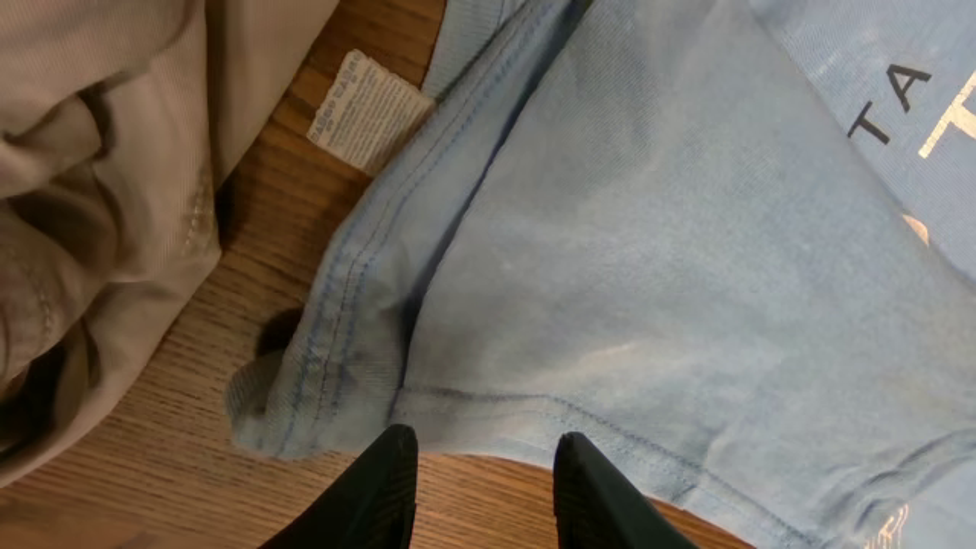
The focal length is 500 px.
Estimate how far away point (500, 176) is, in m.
0.14
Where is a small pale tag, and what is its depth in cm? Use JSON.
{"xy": [374, 109], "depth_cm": 13.3}
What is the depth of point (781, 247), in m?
0.16
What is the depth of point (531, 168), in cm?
14.0
